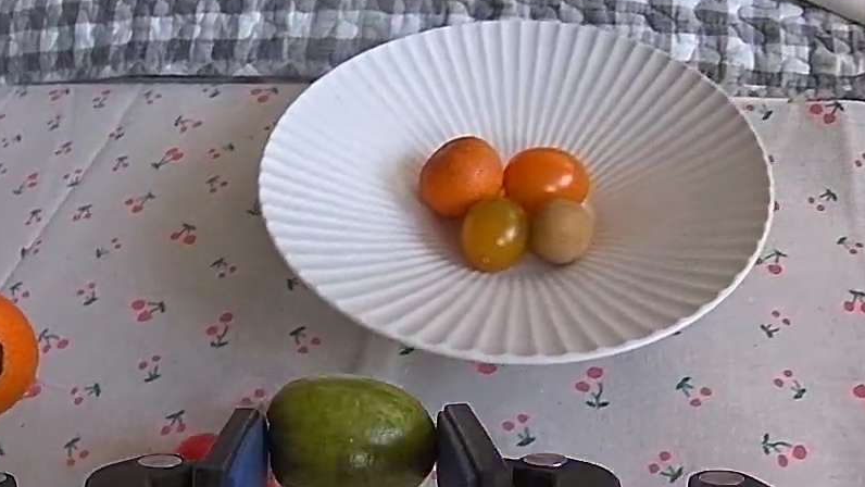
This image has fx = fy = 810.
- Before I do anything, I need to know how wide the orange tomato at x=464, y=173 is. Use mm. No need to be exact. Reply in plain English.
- Maybe 38 mm.
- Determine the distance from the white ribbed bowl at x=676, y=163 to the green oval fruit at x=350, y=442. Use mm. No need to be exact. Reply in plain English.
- Looks like 259 mm.
